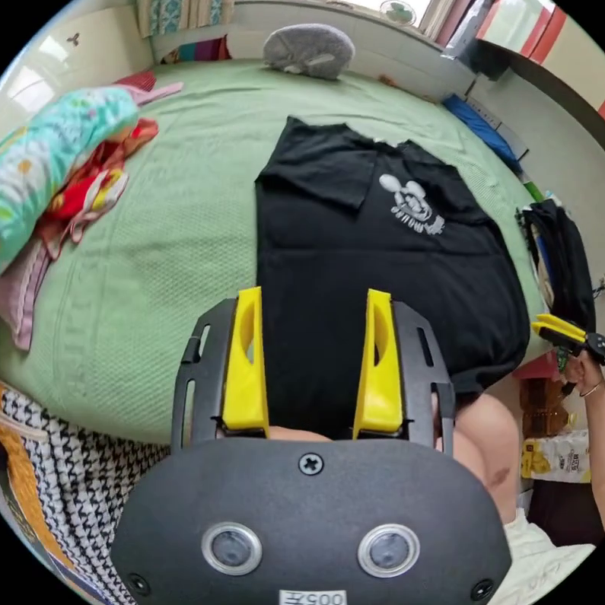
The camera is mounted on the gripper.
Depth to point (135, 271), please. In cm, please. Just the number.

25.0

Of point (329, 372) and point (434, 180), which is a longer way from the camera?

point (434, 180)

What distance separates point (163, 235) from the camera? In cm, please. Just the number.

26.5

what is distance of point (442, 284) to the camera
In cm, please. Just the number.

31.3

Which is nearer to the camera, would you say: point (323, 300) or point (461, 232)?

point (323, 300)

